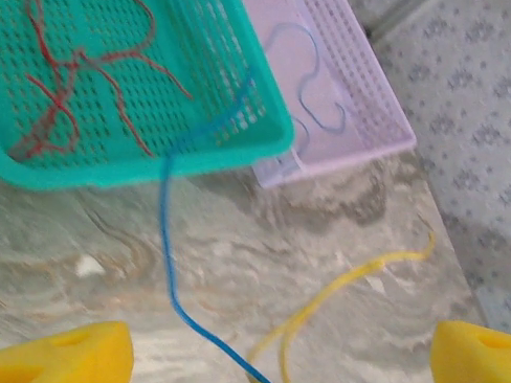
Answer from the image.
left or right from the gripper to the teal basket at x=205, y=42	left
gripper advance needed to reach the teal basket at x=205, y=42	16.0 inches
